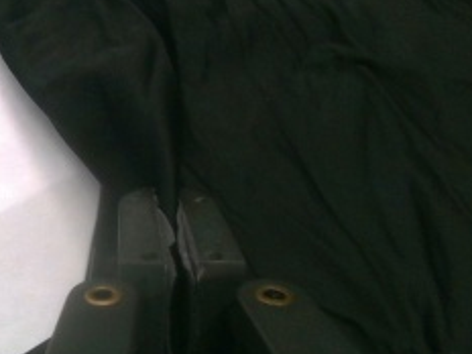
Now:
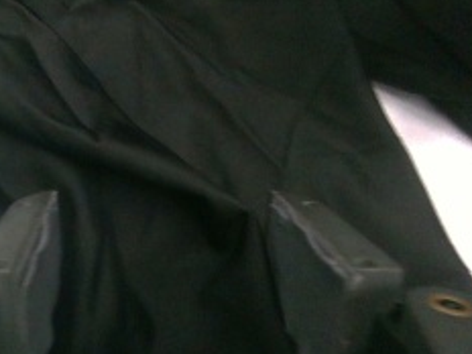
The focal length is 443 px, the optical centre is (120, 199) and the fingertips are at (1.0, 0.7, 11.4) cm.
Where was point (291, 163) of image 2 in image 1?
out of view
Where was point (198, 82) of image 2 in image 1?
[417, 152]
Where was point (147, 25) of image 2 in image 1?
[374, 92]
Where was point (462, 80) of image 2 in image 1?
out of view
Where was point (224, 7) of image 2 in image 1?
[449, 88]
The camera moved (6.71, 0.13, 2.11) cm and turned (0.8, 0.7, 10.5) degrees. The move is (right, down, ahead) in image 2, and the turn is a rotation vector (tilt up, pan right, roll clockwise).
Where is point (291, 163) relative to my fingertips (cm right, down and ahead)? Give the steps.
Match in image 1: out of view, so can't triangulate
Depth by eye ~ 11.7 cm
Right of the camera = (x - centre x) * depth / focal length = (291 - 120) * 11.7 / 443 = 4.5 cm
Down from the camera = (y - centre y) * depth / focal length = (163 - 199) * 11.7 / 443 = -1.0 cm
Offset = (right, down, depth) - fingertips = (4.5, -1.0, 11.7) - (1.0, 0.7, 11.4) = (3.5, -1.7, 0.3) cm
Between the fingers? maybe
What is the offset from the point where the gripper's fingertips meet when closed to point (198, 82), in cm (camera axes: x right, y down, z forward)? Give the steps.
Match in image 1: (417, 152)
Lens distortion: small
Without the rotation = (417, 152) rotated by (-0.8, -0.7, -10.5) degrees = (396, 106)
Disparity in x = 396 - 198 = 198 px
Pixels from centre = 396 - 120 = 276 px
Depth = (focal length * move right - pixels from centre * move ahead) / disparity = (443 * 6.71 - 276 * 2.11) / 198 = (2972.53 - 582.36) / 198 = 2390.17 / 198 = 12.1 cm
Right of the camera = (x - centre x) * depth / focal length = (198 - 120) * 12.1 / 443 = 2.1 cm
Down from the camera = (y - centre y) * depth / focal length = (82 - 199) * 12.1 / 443 = -3.2 cm
Offset = (right, down, depth) - fingertips = (2.1, -3.2, 12.1) - (1.0, 0.7, 11.4) = (1.1, -3.9, 0.7) cm
Between the fingers? no
